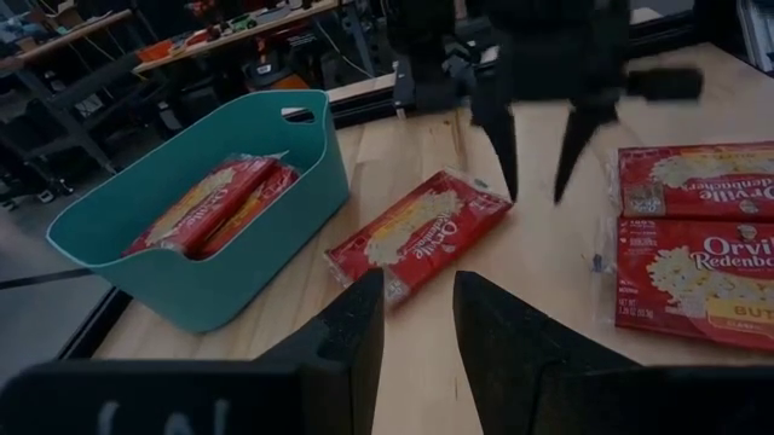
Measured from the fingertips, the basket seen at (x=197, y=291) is 283 mm away.
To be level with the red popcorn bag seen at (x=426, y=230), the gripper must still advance 247 mm.
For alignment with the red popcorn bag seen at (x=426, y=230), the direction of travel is right.
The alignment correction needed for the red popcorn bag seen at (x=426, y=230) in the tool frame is 23 mm right and 78 mm down.
